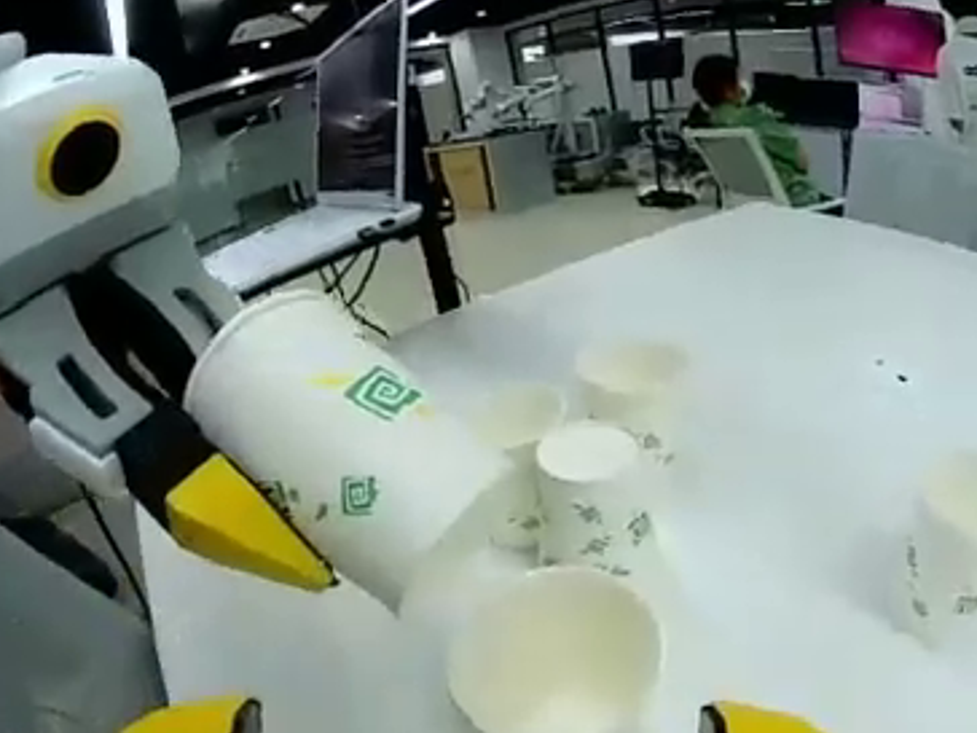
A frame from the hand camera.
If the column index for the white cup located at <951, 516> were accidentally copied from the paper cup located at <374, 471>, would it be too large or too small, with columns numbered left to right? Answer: too small
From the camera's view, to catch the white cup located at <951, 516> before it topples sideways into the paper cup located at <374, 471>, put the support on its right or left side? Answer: left
